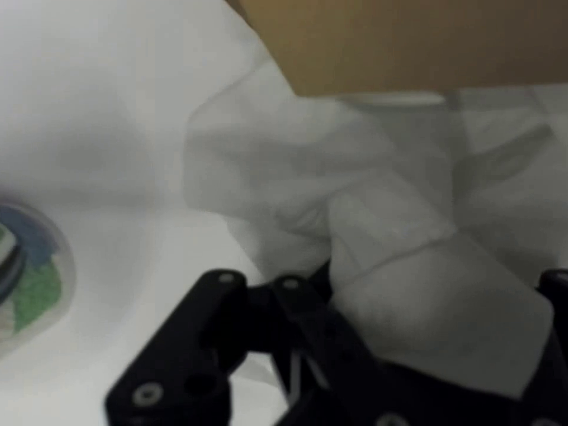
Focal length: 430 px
1. I'd like to know the distance between pixel 60,150 and the napkin @ 390,219.
(A) 143 mm (B) 82 mm (C) 47 mm (D) 249 mm
(A)
2. nearer the camera? the napkin @ 390,219 or pixel 138,105
(A) pixel 138,105 (B) the napkin @ 390,219
(B)
3. What's the z-distance of pixel 215,90 from the camera?
(A) 169 mm (B) 66 mm (C) 106 mm
(A)
4. Which is closer: pixel 219,76, pixel 493,65?
(A) pixel 219,76 (B) pixel 493,65
(B)
5. How long would a straight line from pixel 215,90 to pixel 219,76 be?
6 mm
6. i need the depth for pixel 288,211
(A) 71 mm (B) 153 mm (C) 33 mm
(B)
7. How far apart, point to point, are pixel 161,132 and pixel 493,65?
(A) 237 mm (B) 122 mm (C) 62 mm
(B)
8. Now find how far pixel 288,211 is from pixel 138,105.
(A) 245 mm (B) 139 mm (C) 78 mm (D) 434 mm
(C)
